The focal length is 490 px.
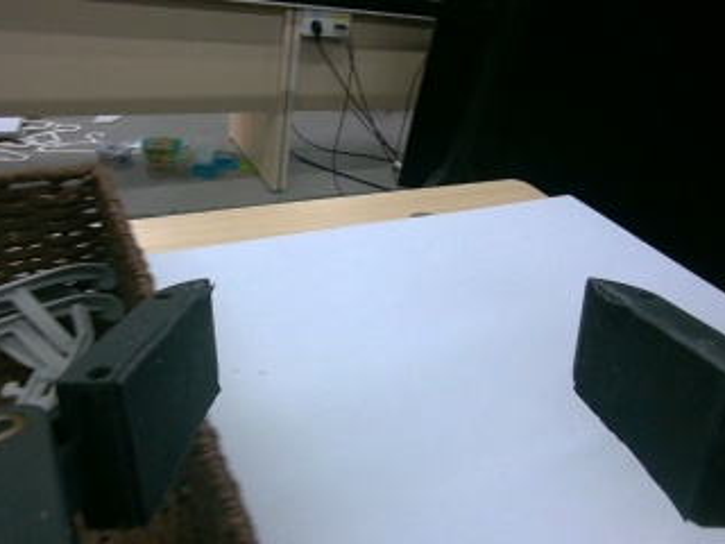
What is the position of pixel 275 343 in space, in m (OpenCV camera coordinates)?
(-0.069, 0.057, 0.389)

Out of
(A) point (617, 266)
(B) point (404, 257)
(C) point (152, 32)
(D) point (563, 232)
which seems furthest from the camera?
(C) point (152, 32)

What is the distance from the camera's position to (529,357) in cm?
42.7

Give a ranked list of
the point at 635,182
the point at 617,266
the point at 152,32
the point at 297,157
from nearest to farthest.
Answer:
the point at 617,266 → the point at 635,182 → the point at 152,32 → the point at 297,157

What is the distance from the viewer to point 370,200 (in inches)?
25.34

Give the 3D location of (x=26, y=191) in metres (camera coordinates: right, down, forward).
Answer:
(-0.216, -0.052, 0.311)

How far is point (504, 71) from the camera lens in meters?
1.379

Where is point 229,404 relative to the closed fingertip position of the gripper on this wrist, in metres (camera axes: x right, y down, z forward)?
(-0.099, 0.084, 0.223)

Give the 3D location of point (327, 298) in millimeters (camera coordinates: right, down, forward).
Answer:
(-32, 24, 446)

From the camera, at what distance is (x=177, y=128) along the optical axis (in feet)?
7.220

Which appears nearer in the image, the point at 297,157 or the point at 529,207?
the point at 529,207

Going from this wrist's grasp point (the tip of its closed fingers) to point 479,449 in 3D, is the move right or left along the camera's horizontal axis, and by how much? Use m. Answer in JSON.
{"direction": "right", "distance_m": 0.073}

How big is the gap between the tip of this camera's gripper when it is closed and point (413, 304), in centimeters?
34.8

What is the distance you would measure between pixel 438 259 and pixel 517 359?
0.480ft

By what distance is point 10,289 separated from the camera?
1.024ft

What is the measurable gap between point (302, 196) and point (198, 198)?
0.382 meters

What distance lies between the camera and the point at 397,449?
1.082ft

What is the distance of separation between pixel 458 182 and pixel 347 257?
1.171m

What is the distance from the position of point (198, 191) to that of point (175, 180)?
0.118 metres

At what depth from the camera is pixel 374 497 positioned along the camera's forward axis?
0.300 metres

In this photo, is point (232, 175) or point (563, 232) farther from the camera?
point (232, 175)

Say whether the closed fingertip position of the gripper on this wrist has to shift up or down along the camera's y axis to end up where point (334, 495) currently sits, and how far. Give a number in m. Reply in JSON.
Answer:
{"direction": "down", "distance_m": 0.128}

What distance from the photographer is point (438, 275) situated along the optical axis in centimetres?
50.4

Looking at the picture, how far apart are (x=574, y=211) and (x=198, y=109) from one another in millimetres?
1308

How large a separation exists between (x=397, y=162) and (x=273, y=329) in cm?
189.4

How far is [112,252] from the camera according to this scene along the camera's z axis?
0.331 m
